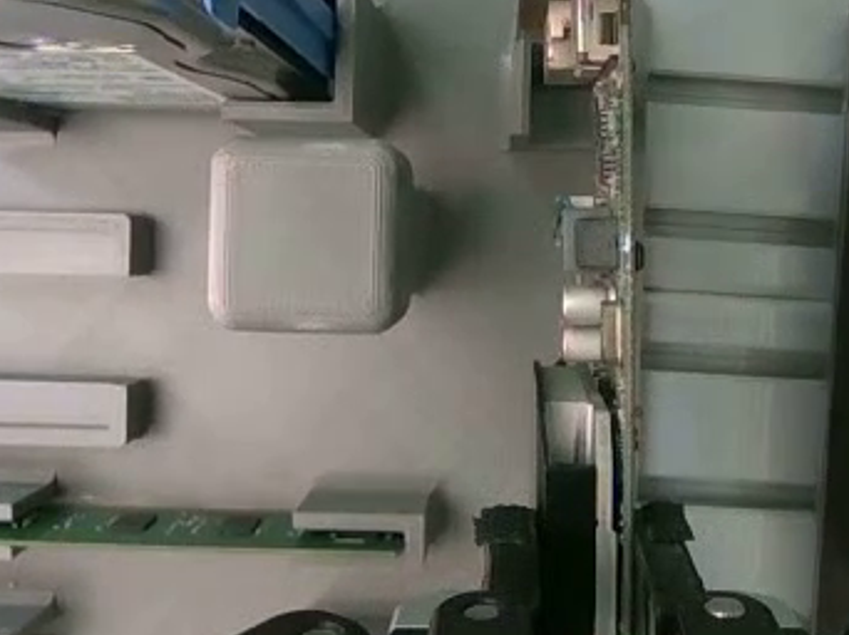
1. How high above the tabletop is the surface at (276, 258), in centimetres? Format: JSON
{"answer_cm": 14.0}
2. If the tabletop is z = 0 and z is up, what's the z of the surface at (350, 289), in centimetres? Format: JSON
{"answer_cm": 14.1}
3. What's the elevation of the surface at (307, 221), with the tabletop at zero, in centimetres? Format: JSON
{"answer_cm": 14.0}
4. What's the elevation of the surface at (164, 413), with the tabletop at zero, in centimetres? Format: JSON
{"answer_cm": 0.0}
